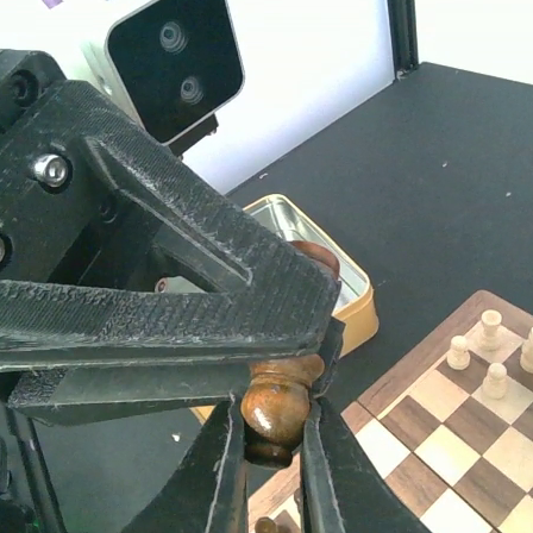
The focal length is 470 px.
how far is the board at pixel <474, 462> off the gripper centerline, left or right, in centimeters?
Right by 13.2 cm
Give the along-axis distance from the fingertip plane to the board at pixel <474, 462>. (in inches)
5.5 in
